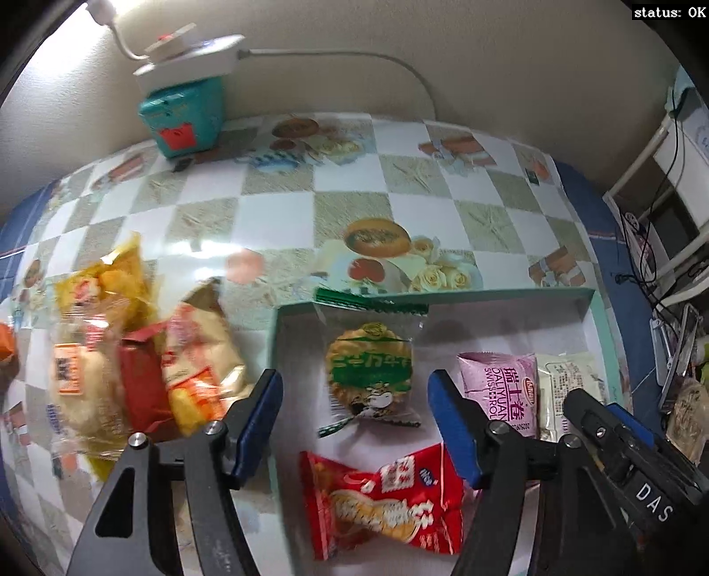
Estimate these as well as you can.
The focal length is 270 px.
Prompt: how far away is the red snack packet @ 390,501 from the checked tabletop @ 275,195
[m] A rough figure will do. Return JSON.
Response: {"value_m": 0.24}

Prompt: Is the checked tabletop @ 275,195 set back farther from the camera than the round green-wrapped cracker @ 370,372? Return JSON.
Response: {"value": true}

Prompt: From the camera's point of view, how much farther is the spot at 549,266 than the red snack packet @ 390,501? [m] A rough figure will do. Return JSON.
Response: {"value_m": 0.12}

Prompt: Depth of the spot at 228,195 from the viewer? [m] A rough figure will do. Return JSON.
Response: {"value_m": 0.21}

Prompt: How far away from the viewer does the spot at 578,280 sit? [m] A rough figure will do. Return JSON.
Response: {"value_m": 0.23}

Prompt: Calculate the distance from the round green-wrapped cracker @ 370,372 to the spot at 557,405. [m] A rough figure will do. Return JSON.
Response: {"value_m": 0.13}

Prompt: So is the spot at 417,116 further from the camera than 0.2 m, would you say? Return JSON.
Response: {"value": true}

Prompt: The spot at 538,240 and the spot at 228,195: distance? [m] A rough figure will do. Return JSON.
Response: {"value_m": 0.32}

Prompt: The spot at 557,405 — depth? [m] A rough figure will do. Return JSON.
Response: {"value_m": 0.13}

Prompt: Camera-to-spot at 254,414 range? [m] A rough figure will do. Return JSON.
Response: {"value_m": 0.08}

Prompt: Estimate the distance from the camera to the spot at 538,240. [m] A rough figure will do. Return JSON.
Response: {"value_m": 0.24}

